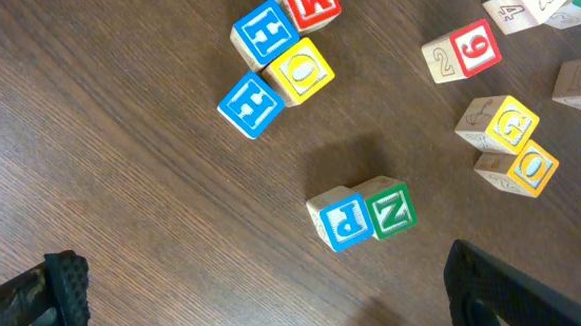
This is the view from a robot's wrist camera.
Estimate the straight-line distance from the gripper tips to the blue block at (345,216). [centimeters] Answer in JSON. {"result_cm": 13.5}
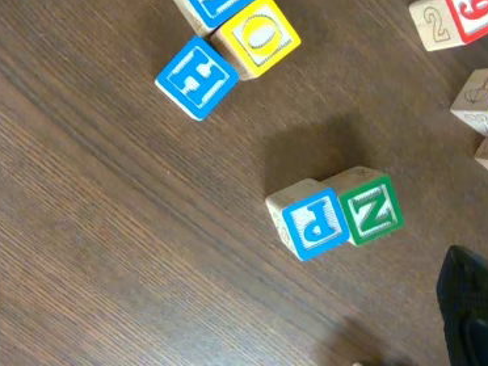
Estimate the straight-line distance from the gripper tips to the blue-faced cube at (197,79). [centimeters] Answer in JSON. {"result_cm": 12.4}
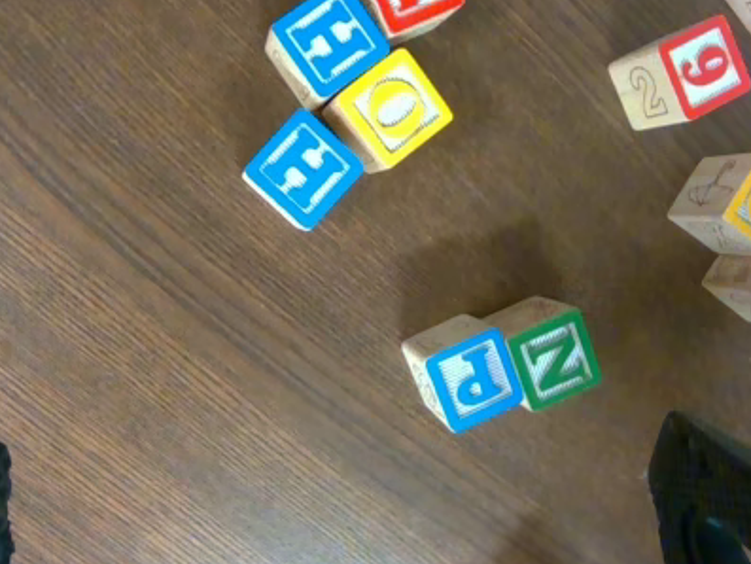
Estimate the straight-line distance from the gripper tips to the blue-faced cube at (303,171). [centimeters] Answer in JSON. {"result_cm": 12.4}
